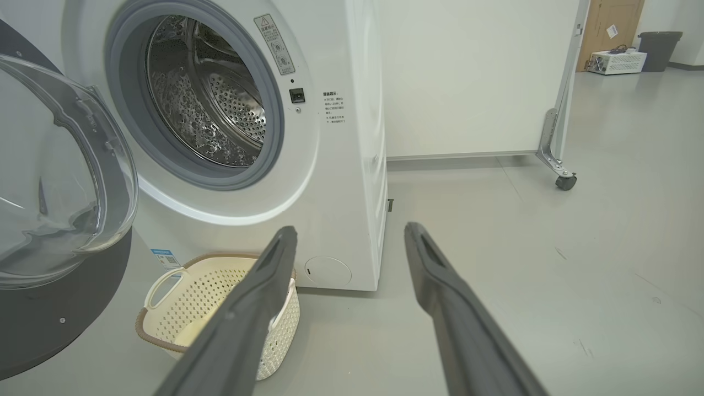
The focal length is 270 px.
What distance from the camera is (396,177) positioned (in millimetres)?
1141

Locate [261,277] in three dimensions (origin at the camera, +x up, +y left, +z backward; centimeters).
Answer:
(-2.4, 2.7, -8.2)

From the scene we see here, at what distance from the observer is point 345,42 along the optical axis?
359 mm

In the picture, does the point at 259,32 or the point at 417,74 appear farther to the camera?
the point at 417,74

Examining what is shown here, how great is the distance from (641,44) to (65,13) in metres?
3.606

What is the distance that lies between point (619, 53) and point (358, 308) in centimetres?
300.4

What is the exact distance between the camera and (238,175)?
53.6 centimetres

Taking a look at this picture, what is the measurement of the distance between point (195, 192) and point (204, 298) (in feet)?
0.849

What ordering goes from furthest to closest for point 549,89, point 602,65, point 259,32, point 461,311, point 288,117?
point 602,65
point 549,89
point 288,117
point 259,32
point 461,311

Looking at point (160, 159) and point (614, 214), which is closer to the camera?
point (160, 159)

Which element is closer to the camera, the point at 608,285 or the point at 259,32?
the point at 259,32

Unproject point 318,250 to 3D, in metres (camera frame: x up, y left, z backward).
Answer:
(-0.112, 0.072, -0.584)

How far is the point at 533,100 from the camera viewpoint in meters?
0.947

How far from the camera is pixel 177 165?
0.553 metres

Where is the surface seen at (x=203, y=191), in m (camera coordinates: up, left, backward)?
(0.013, 0.315, -0.579)

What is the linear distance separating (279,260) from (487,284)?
2.246ft

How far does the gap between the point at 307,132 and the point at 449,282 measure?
0.412 m

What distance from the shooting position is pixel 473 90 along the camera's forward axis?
3.127 ft

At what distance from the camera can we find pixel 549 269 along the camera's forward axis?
66.4 cm

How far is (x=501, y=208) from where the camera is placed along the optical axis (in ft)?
2.905

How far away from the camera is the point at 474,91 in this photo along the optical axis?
95.5 centimetres

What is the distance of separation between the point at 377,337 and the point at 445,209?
0.501 metres

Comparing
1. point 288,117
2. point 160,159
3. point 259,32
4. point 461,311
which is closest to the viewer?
point 461,311
